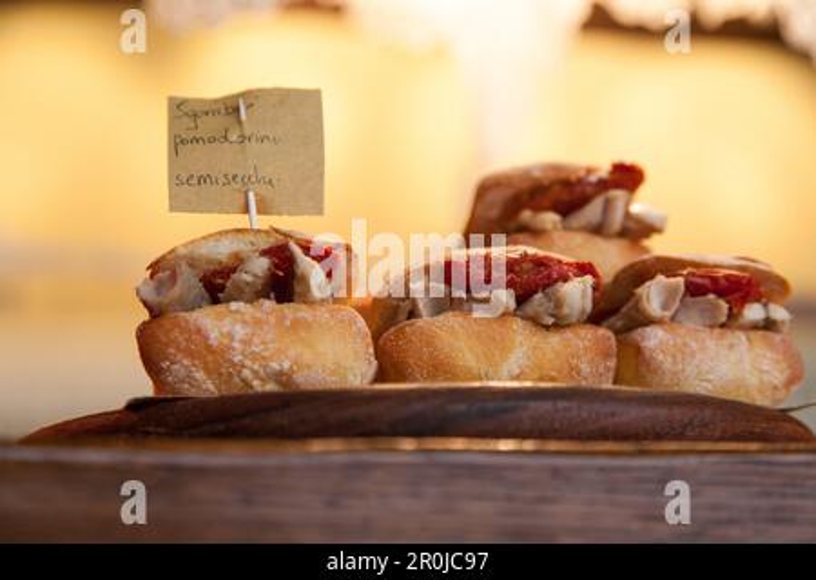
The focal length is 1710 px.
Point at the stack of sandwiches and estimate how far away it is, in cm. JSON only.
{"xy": [463, 327], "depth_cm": 58.4}
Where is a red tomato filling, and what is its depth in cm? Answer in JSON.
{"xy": [526, 272], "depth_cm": 58.8}
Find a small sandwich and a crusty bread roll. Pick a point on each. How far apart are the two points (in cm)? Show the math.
Small sandwich: at (494, 321), depth ≈ 58.5 cm
Crusty bread roll: at (256, 348), depth ≈ 56.0 cm
Difference in the image plane ≈ 7.9 cm
Depth difference = 58.5 - 56.0 = 2.5 cm
Distance = √(difference in the image plane² + depth difference²) = √(7.9² + 2.5²) = 8.3 cm
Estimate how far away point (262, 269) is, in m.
0.572
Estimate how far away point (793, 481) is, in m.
0.488
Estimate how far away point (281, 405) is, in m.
0.489
